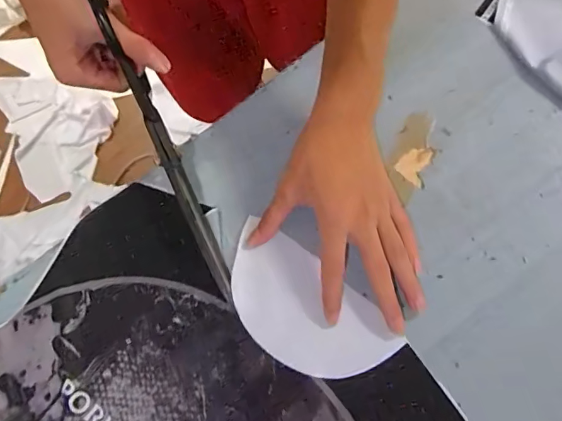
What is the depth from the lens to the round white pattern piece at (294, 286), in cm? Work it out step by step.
Edge pixels: (242, 229), (394, 354)
Actual span across the view: about 16.4 cm
Span in the image = sqrt((394 - 242)^2 + (354 - 229)^2) = 197 px
Focal length: about 460 px
Distance = focal length * actual span / span in the image = 460 * 16.4 / 197 = 38.3 cm
